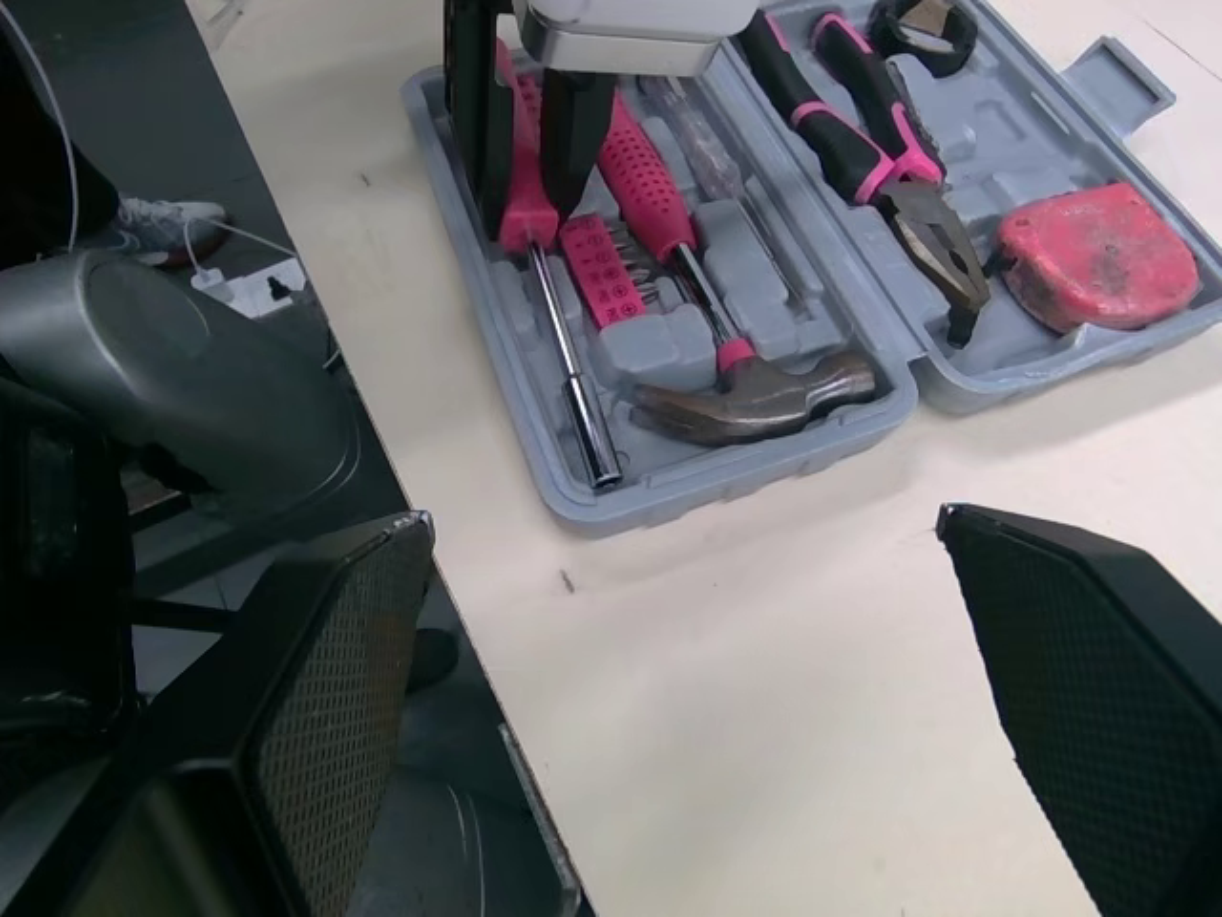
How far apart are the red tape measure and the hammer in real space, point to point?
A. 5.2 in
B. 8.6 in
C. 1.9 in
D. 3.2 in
A.
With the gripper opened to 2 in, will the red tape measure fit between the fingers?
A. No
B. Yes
A.
